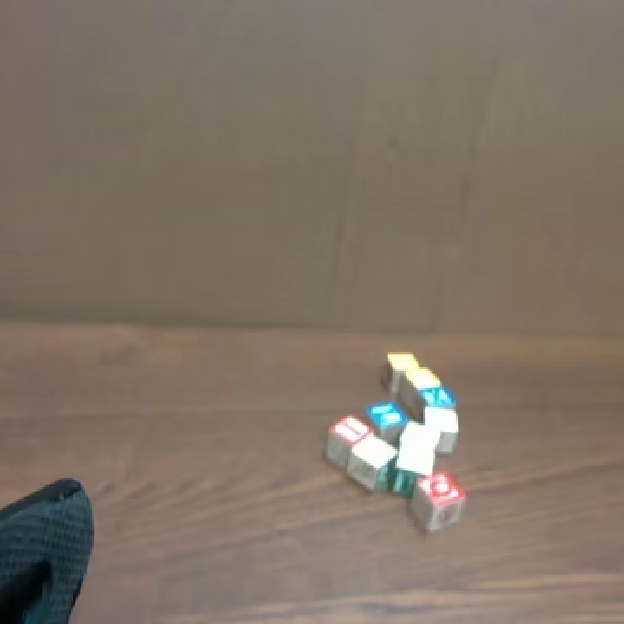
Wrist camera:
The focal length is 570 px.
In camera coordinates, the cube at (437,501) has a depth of 433 mm.
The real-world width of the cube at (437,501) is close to 45 mm.
